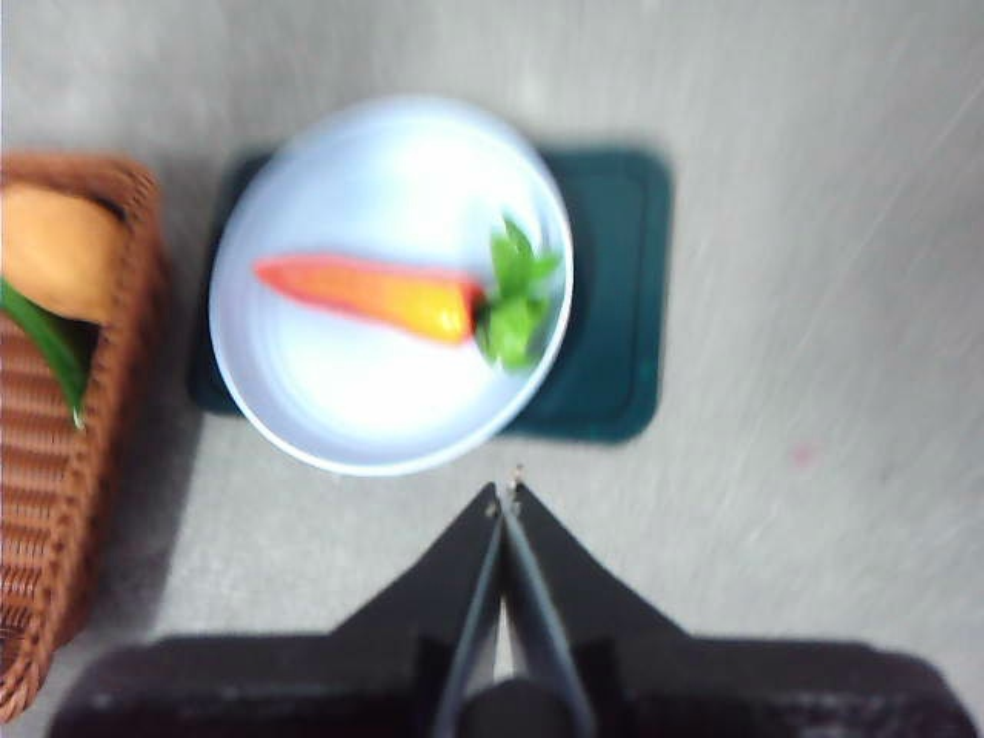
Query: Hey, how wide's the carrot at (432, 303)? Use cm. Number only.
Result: 2.8
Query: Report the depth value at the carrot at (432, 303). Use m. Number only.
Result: 0.334
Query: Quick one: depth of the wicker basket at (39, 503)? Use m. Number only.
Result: 0.395
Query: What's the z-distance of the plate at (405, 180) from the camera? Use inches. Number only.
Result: 15.3
